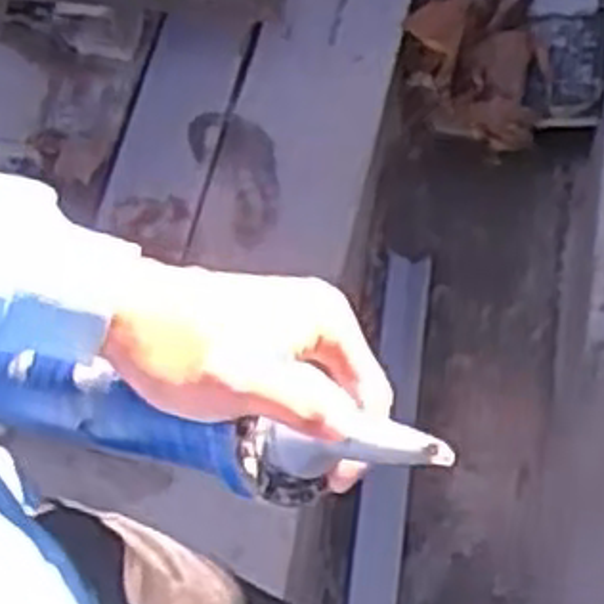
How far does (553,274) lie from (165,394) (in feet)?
4.435

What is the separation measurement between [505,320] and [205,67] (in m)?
0.552

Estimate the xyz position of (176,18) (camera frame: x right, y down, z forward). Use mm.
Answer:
(-169, -382, 1661)

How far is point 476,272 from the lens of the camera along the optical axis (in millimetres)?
1801

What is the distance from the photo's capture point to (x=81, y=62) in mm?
1717

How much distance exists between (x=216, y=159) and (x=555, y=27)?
1.834ft

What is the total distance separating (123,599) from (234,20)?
1.166 meters

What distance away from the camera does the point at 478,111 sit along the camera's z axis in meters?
1.787

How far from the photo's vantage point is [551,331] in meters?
1.750

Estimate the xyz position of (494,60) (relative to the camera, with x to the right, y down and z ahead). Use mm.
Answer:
(287, -360, 1834)

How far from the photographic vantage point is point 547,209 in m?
1.831

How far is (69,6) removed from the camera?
1.626 m

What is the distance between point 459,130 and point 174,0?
0.497m

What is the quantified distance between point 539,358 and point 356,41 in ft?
1.676

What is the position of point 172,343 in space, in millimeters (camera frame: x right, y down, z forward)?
(-50, 15, 488)

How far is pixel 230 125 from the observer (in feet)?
5.546

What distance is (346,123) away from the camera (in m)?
1.691

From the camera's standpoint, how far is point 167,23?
166.0 centimetres
